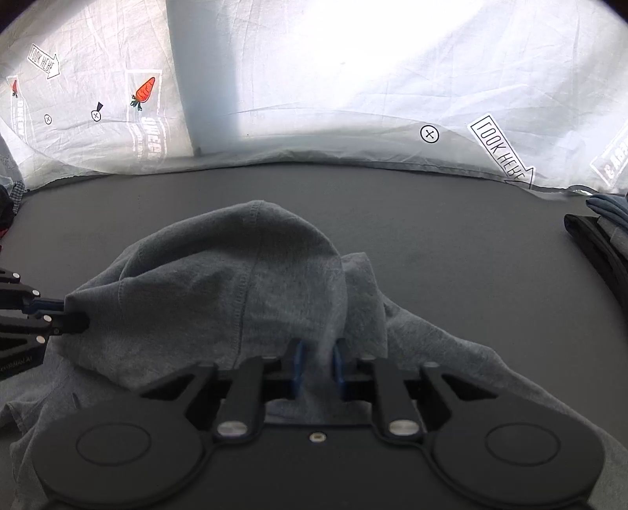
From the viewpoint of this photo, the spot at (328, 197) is 343 mm away.
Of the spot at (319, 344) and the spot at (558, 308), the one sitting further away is the spot at (558, 308).
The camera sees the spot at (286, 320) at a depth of 148 mm.
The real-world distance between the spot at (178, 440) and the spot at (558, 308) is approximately 313 mm.
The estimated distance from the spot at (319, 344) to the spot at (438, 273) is 163 mm.
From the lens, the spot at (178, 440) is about 48 mm away.
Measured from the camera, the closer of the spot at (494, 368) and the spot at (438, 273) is the spot at (494, 368).
